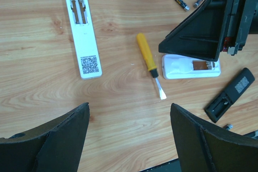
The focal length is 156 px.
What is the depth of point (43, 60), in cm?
25.6
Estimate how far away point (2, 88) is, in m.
0.237
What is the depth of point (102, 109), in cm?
27.6
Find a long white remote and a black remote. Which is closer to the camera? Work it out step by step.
Long white remote: at (83, 39), depth ≈ 25.6 cm
Black remote: at (230, 94), depth ≈ 33.5 cm
Depths: 25.6 < 33.5
Closer: long white remote
